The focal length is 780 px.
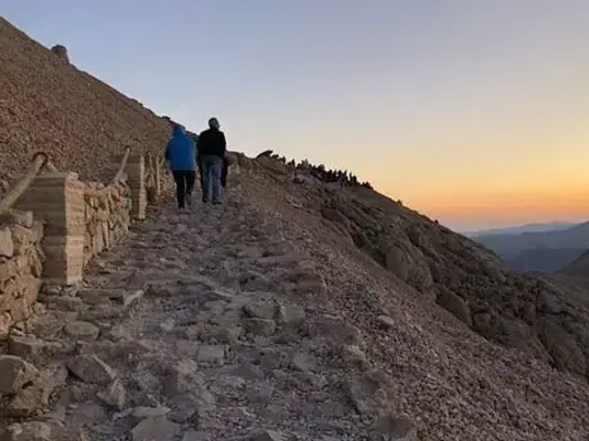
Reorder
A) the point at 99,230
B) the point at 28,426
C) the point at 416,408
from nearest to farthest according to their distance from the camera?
the point at 28,426 < the point at 416,408 < the point at 99,230

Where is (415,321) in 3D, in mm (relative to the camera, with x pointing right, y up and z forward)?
(1491, -1243, 9547)

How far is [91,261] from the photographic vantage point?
870 cm

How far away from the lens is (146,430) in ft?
16.7

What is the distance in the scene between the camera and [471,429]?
6.03 metres

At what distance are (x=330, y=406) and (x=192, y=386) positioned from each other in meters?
1.01

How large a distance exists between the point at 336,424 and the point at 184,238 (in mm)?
5811

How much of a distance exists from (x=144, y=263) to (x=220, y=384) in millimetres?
3427

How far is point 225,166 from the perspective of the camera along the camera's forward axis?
15292 mm

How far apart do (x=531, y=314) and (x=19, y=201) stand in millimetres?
14442

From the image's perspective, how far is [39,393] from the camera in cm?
528

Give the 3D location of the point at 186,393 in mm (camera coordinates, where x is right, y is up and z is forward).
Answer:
(-770, -1234, 5590)

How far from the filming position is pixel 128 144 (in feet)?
60.4

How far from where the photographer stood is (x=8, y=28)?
2393cm

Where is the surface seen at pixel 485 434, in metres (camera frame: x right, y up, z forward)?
(1.51, -1.70, 6.12)

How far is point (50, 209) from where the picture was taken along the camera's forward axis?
7.41 metres

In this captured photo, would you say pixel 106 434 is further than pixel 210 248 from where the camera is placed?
No

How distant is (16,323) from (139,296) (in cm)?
145

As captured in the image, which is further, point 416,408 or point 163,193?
point 163,193

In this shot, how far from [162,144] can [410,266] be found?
802cm

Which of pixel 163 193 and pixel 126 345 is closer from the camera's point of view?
pixel 126 345

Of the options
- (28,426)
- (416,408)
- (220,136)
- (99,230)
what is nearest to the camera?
(28,426)

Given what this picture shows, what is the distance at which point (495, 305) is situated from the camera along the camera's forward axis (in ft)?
60.7
